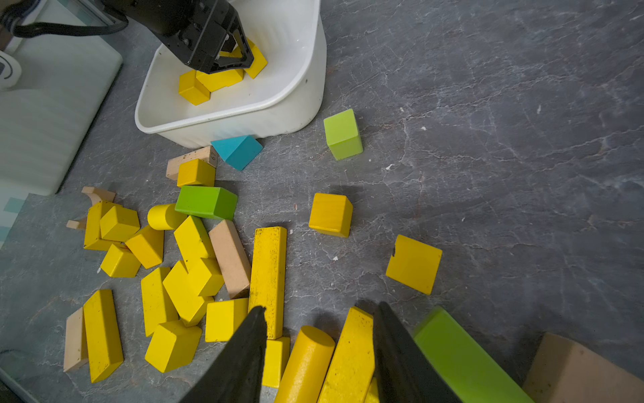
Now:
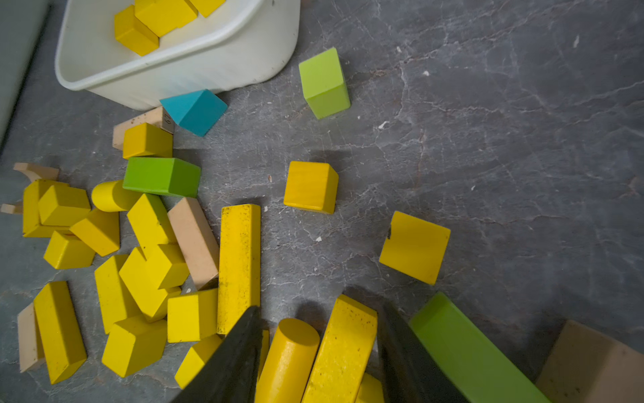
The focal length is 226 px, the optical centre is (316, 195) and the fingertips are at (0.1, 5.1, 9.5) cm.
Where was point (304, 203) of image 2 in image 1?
[326, 226]
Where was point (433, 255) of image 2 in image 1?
[429, 271]
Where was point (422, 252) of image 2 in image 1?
[419, 268]
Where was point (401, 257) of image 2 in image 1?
[402, 271]
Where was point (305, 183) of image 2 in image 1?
[327, 211]
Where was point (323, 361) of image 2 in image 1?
[338, 362]
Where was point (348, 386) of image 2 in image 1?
[359, 385]
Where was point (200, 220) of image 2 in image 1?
[236, 239]
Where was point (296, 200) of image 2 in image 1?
[319, 224]
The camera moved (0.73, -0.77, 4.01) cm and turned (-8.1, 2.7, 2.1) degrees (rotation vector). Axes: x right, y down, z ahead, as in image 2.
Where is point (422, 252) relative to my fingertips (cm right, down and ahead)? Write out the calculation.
Same point in image 1: (419, 268)
Lens distortion: small, but non-square pixels can throw off triangulation
Depth ~ 12.4 cm
Right of the camera ~ 5.8 cm
Down from the camera ~ 2.9 cm
From the fingertips = (right, down, depth) - fingertips = (5.8, 2.9, 12.4) - (0.1, 5.1, 9.5) = (5.7, -2.2, 2.9) cm
Would the fingertips close on that exact spot? no
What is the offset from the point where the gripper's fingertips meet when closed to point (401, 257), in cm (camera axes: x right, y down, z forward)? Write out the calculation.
Same point in image 1: (402, 271)
Lens distortion: small
With the camera's turn undone = (402, 271) rotated by (8.1, -2.7, -2.1) degrees = (389, 233)
Parallax in y = 233 - 257 = -24 px
Pixels from centre = 233 - 195 = 38 px
Depth = (focal length * move down - pixels from centre * move ahead) / parallax = (226 * (-0.77) - 38 * 4.01) / (-24) = (-174.02 - 152.38) / (-24) = -326.4 / (-24) = 13.6 cm
Right of the camera ~ 5.1 cm
Down from the camera ~ 3.5 cm
From the fingertips = (right, down, depth) - fingertips = (5.1, 3.5, 13.6) - (0.1, 5.1, 9.5) = (5.0, -1.6, 4.1) cm
Would the fingertips close on that exact spot? no
